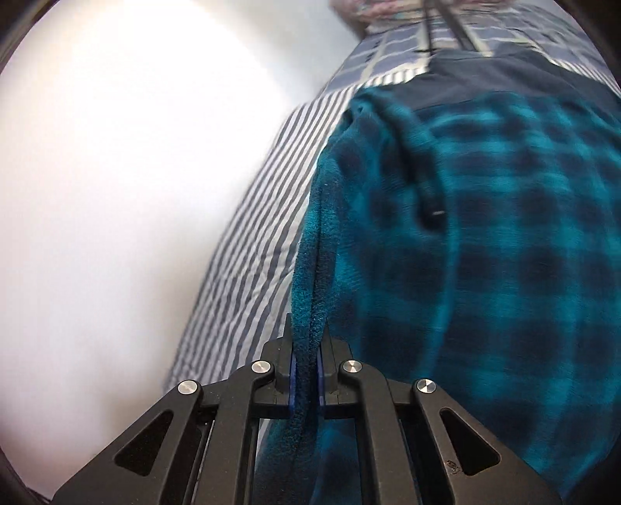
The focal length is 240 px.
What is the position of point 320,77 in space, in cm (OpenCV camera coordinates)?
(5.5, -55.5, 58.4)

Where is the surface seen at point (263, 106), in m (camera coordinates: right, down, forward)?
(-0.095, -0.362, 0.487)

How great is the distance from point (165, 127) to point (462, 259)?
1.837 ft

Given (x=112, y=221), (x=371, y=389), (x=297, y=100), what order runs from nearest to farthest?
(x=371, y=389) < (x=112, y=221) < (x=297, y=100)

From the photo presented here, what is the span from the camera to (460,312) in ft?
0.427

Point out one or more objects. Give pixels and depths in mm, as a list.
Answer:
- white wall (117, 175): 344 mm

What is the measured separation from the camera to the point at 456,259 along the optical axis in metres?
0.141

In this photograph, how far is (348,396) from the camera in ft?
0.226

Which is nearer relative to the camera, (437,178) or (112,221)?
(437,178)

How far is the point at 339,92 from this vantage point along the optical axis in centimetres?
43.6

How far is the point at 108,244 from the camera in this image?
1.137 feet

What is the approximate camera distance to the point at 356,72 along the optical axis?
0.482m

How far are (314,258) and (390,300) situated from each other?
0.085 metres

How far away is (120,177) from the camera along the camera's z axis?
0.350 metres

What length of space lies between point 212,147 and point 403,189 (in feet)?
1.447

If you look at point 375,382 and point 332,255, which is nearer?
point 375,382

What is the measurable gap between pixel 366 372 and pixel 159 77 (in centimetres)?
63.9

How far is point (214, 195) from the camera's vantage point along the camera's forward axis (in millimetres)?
483
